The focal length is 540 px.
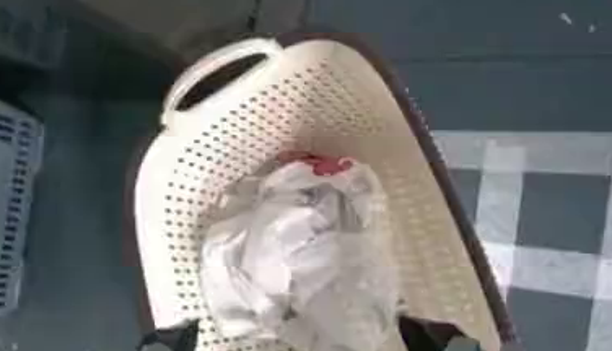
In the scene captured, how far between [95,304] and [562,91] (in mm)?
667

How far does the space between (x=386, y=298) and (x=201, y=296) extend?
0.187m

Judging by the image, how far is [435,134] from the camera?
582 millimetres

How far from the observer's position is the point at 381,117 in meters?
0.486

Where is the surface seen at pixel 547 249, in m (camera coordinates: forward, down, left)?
(0.509, 0.070, -0.225)

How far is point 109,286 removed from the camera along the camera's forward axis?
0.766 m

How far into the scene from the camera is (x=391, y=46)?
62.6 centimetres

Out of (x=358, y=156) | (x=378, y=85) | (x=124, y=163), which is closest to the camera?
(x=378, y=85)

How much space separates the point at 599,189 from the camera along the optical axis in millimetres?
500

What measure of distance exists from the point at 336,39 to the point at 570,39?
0.252 m

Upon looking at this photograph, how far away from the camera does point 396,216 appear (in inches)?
21.04

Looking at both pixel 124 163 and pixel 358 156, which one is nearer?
pixel 358 156

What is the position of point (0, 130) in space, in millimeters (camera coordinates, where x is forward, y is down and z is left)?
(801, -68, 467)

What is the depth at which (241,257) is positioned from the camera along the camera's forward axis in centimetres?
53.4

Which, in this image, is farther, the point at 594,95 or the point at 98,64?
the point at 98,64

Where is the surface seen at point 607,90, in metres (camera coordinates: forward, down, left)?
(0.513, -0.078, -0.278)

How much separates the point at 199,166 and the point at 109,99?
34.5cm

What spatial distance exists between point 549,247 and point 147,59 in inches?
17.22

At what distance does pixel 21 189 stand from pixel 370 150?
0.603 metres

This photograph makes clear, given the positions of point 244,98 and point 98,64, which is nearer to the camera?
point 244,98

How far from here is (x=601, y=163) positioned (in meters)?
0.503

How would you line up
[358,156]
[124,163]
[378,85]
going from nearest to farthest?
[378,85]
[358,156]
[124,163]

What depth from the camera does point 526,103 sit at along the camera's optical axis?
545 mm
